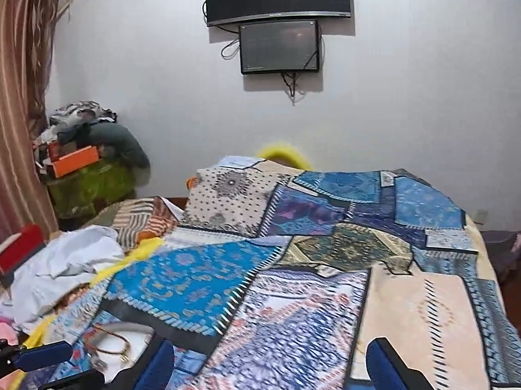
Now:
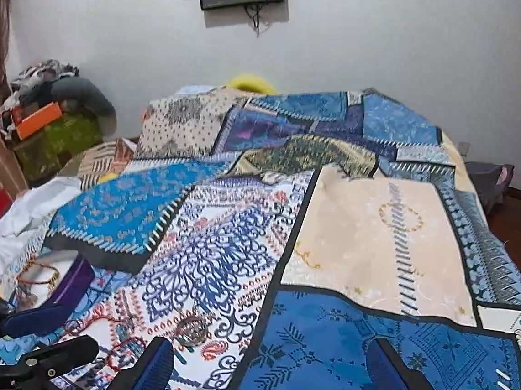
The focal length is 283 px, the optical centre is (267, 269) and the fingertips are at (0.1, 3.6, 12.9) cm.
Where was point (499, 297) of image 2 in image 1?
[510, 378]
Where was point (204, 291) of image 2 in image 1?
[291, 383]
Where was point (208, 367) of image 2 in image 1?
out of view
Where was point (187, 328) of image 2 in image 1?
out of view
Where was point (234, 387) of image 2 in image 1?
out of view
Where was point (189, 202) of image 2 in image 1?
[253, 290]
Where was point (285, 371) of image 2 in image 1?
out of view
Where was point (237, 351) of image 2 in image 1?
out of view
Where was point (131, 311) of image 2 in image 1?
out of view
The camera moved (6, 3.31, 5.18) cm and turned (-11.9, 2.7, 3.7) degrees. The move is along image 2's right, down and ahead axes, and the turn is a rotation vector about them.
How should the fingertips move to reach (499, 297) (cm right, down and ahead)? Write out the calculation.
Match in image 1: (510, 378)
Lens distortion: too large to triangulate
Estimated depth ≈ 19.3 cm
Right of the camera ≈ 21.3 cm
Down from the camera ≈ 2.6 cm
From the fingertips = (right, down, depth) − fingertips = (21.3, 2.6, 19.3) − (0.1, 3.6, 12.9) = (21.2, -1.0, 6.4) cm
Would closing now pinch that exact spot? no
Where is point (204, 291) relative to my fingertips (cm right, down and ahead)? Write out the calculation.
Match in image 1: (291, 383)
Lens distortion: small
Without the rotation = (291, 383) rotated by (11.9, -2.7, -3.7) degrees = (282, 318)
Parallax in x = 282 − 204 = 78 px
Pixels from centre = 282 − 267 = 15 px
Depth = (focal length × move right − pixels from centre × move ahead) ÷ parallax = (283 × 6 − 15 × 5.18) ÷ 78 = (1698 − 77.7) ÷ 78 = 1620.3 ÷ 78 = 20.8 cm
Right of the camera = (x − centre x) × depth ÷ focal length = (204 − 267) × 20.8 ÷ 283 = -4.6 cm
Down from the camera = (y − centre y) × depth ÷ focal length = (291 − 269) × 20.8 ÷ 283 = 1.6 cm
From the fingertips = (right, down, depth) − fingertips = (-4.6, 1.6, 20.8) − (0.1, 3.6, 12.9) = (-4.7, -2.0, 7.9) cm
Would closing now pinch that exact spot? no
